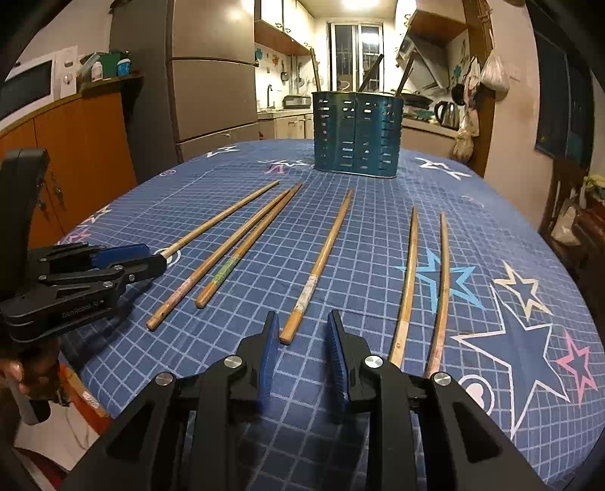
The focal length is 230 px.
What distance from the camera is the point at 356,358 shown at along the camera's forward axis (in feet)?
0.266

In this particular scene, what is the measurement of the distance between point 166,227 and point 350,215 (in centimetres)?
21.0

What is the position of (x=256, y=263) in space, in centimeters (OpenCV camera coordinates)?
(-3.5, 0.5, 17.9)

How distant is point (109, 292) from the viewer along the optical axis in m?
0.097

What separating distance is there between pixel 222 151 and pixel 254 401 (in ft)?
2.255

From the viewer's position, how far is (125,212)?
29.3 cm

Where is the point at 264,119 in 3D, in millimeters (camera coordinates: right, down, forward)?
(-265, -988, 1440)

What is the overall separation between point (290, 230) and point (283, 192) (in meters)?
0.089

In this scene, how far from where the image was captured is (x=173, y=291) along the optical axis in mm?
154

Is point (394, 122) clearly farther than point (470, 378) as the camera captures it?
Yes

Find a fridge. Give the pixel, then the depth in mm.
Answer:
(212,87), 721 mm

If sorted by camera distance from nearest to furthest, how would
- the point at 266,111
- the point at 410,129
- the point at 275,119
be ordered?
1. the point at 410,129
2. the point at 275,119
3. the point at 266,111

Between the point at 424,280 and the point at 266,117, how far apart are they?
1.665 meters

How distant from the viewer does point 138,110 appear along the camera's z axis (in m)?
0.671

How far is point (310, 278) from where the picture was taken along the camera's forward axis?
0.523 feet

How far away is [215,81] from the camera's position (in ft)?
2.371

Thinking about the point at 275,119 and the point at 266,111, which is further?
the point at 266,111

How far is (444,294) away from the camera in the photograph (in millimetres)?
137
